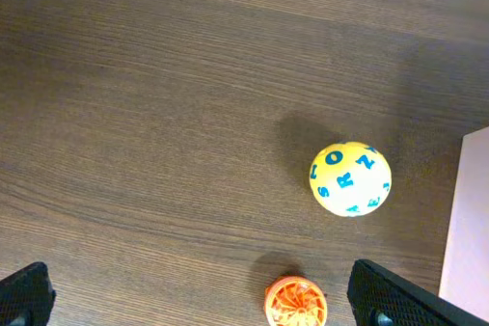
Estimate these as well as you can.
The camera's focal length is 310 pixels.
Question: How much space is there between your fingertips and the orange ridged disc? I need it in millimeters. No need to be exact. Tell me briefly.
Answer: The gap is 204 mm.

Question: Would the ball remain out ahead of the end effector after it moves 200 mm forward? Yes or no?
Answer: No

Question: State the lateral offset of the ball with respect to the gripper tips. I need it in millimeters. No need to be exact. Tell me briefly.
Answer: Something like 117 mm to the right.

